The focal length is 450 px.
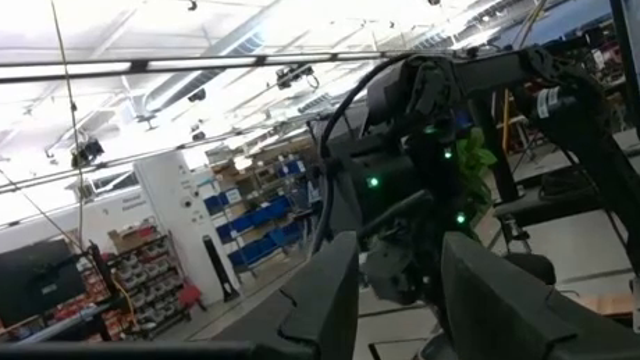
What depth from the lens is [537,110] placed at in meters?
0.519

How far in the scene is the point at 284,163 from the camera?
550.3 cm

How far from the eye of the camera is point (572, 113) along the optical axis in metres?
0.497

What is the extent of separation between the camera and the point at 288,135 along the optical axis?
550.8 centimetres

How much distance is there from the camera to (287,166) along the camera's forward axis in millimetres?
5497

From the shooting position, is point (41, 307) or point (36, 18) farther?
point (36, 18)

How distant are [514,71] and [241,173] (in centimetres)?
519.8

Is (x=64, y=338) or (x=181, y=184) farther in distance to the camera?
(x=181, y=184)

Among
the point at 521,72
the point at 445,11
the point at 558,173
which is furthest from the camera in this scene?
the point at 445,11

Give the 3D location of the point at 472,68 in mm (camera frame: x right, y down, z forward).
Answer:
(142, -104, 408)

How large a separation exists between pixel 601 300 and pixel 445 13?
4.796 metres

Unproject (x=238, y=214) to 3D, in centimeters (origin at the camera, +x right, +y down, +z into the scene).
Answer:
(-96.2, 41.5, 552.6)

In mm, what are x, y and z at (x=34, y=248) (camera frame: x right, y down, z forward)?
(-1724, 412, 2882)

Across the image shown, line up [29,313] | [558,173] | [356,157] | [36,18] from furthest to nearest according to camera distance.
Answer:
1. [36,18]
2. [29,313]
3. [558,173]
4. [356,157]

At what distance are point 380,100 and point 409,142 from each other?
47 mm

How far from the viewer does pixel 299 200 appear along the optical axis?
18.088ft

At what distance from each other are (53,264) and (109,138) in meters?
2.510

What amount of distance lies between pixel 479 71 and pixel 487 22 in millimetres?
5168

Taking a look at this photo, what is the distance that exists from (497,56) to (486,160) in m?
0.176

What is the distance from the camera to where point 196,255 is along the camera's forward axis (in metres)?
5.407

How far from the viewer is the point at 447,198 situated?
0.376 meters

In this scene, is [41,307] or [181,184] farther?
[181,184]

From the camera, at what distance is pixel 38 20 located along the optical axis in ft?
11.068
